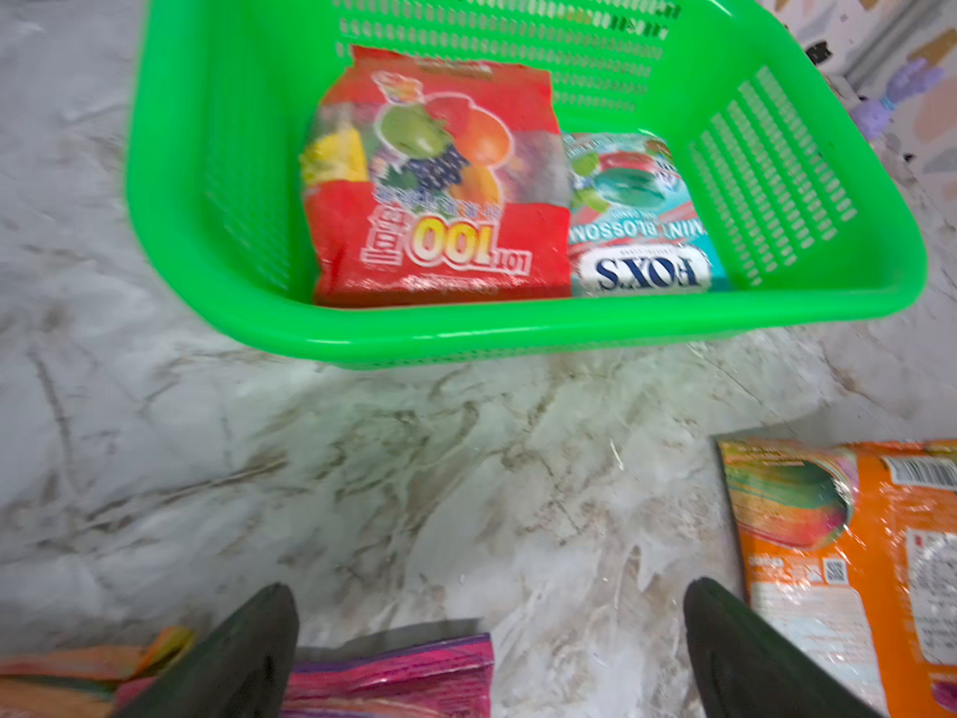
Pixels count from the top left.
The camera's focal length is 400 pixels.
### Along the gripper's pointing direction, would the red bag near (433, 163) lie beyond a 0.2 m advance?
no

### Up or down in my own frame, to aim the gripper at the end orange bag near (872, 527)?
down

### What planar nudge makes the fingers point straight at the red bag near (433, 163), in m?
0.027 m left, 0.085 m up

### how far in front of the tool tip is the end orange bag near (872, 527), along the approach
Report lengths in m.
0.086 m

